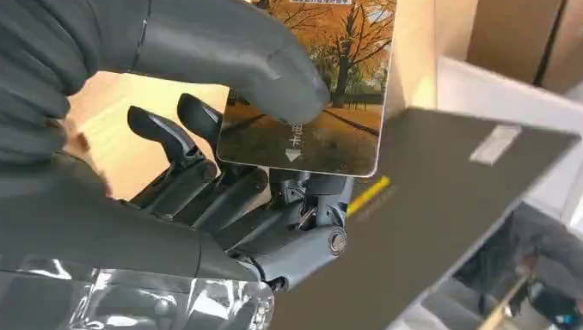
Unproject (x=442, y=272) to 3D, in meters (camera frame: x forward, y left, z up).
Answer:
(0.301, -0.126, -0.090)

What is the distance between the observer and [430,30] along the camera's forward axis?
1.614ft

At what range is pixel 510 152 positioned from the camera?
1.199 ft

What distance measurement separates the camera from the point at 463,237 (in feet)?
1.032

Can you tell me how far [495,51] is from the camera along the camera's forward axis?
0.522 meters

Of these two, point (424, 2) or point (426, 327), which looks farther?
point (426, 327)

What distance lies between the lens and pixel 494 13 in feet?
1.639

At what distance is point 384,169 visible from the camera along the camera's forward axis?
1.479ft

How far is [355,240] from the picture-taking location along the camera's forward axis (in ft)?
1.249

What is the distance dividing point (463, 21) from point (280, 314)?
46.8cm

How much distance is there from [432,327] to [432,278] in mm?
496

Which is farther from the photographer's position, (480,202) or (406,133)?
(406,133)

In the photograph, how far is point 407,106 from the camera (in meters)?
0.547

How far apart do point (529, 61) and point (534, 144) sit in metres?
0.195

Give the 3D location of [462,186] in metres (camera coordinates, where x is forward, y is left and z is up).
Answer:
(0.362, -0.172, -0.021)

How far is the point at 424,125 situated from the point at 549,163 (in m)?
0.176
